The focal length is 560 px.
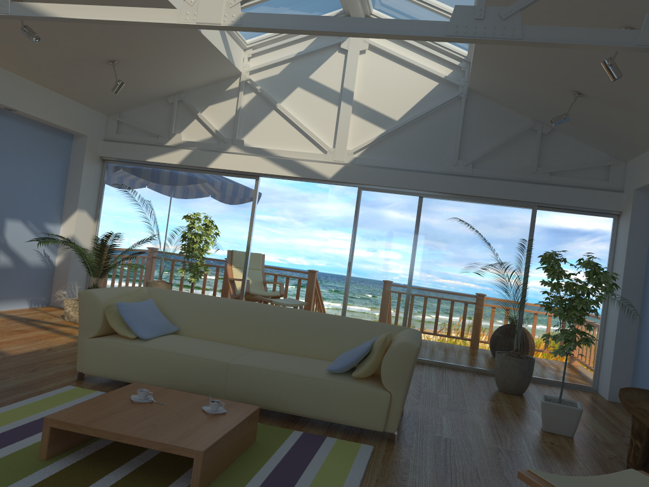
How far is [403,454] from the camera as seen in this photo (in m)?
3.37

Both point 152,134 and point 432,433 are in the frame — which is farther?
point 152,134

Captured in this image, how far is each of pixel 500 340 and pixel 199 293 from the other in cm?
371

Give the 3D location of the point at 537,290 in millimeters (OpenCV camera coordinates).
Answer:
(2414, 529, 6382)

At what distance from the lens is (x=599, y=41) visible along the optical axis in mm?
2564

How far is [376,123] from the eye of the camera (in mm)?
6798

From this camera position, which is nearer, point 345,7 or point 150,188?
point 345,7

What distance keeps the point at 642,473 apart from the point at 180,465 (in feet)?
6.75

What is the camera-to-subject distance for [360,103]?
6.85 m

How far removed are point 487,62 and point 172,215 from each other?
13.9 feet

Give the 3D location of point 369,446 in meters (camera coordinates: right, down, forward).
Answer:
(0.27, 1.22, 3.39)

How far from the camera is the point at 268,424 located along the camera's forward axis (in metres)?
3.60

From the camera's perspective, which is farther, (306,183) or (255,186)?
(306,183)

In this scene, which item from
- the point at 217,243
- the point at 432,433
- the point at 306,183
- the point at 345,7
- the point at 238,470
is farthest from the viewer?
the point at 306,183

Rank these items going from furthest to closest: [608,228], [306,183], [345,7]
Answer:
[306,183] > [345,7] > [608,228]

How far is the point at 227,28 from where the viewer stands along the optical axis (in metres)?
2.94

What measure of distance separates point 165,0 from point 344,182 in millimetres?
2779

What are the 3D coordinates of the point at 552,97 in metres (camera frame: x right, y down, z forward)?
(2.24, -1.43, 5.54)

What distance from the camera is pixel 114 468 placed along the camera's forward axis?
262 centimetres

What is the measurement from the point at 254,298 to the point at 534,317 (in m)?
3.91

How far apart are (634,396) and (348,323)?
201 centimetres

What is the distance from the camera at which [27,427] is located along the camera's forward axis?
118 inches

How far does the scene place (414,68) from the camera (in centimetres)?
673
